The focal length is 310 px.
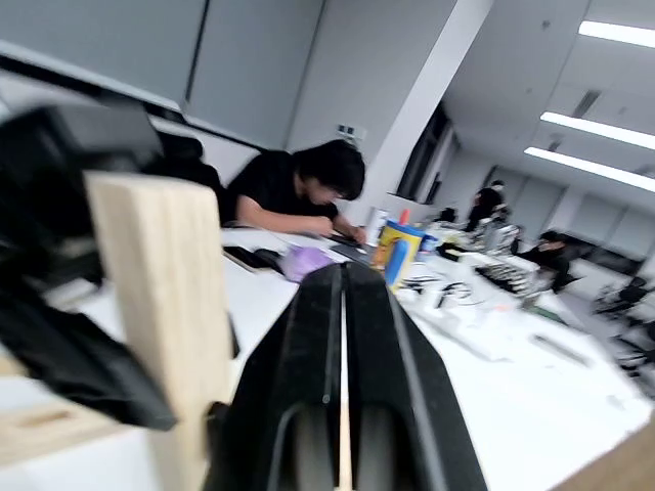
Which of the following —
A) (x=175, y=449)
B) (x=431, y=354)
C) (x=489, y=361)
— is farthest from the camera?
(x=489, y=361)

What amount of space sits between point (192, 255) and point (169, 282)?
12 millimetres

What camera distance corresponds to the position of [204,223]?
0.11m

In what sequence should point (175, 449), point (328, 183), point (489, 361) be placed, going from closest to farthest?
point (175, 449), point (489, 361), point (328, 183)

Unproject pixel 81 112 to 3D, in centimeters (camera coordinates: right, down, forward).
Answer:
(-9.8, -5.8, 12.0)

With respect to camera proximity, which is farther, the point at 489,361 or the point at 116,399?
the point at 489,361

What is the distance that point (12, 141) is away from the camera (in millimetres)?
112

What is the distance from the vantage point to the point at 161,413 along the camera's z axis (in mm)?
110

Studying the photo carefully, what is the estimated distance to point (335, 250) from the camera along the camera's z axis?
0.97 metres

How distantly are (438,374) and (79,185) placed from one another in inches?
5.85

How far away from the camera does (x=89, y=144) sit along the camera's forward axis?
121mm

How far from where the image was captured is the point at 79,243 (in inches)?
5.51

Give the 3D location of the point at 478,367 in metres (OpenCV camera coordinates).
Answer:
(0.267, 0.194, 0.567)

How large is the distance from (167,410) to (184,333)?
0.03 meters

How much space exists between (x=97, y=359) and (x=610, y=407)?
833 mm

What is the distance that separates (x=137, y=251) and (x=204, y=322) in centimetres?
3.8

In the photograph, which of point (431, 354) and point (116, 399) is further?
point (116, 399)

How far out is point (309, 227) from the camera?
1027mm

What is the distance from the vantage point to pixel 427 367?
0.203 feet

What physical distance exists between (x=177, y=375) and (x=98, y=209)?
62 millimetres

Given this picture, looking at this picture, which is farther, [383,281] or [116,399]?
[116,399]

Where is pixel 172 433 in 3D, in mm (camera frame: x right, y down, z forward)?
(-62, 67, 120)

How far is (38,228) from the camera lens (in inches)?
4.90
